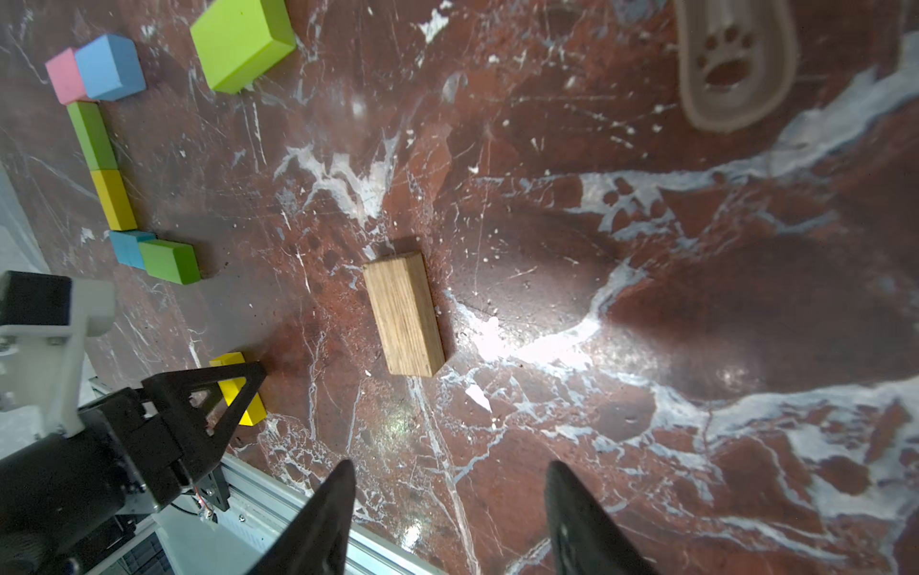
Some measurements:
[INFO] farther from camera (the yellow spine block seen at (x=113, y=200) vs the blue block seen at (x=108, y=68)): yellow spine block
[INFO] length estimate for the wooden block seen at (x=403, y=315) (cm): 6
[INFO] farther object (the wooden block seen at (x=403, y=315) | the green block seen at (x=92, y=135)): green block
[INFO] the wooden block seen at (x=403, y=315) - width (cm): 3
